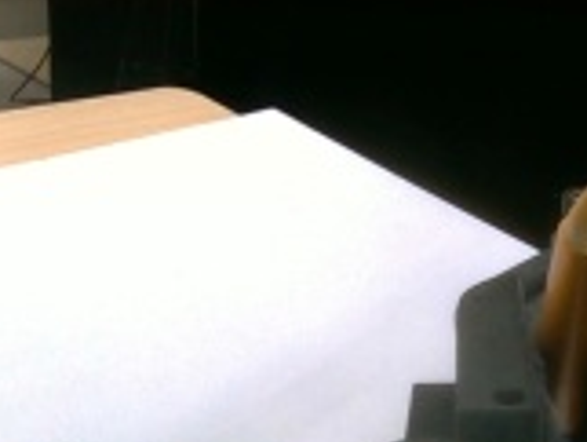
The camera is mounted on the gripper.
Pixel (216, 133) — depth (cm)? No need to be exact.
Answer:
approximately 61 centimeters
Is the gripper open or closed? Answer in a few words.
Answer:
Can't tell from this view
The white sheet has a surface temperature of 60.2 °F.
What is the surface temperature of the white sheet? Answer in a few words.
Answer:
60.2 °F
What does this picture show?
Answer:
A blurry view of a large white sheet or board on a light wood surface, with a dark background and a dark grey part beside an orange-brown piece at the right edge.
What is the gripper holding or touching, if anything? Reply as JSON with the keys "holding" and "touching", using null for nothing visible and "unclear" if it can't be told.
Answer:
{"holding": "unclear", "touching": "unclear"}
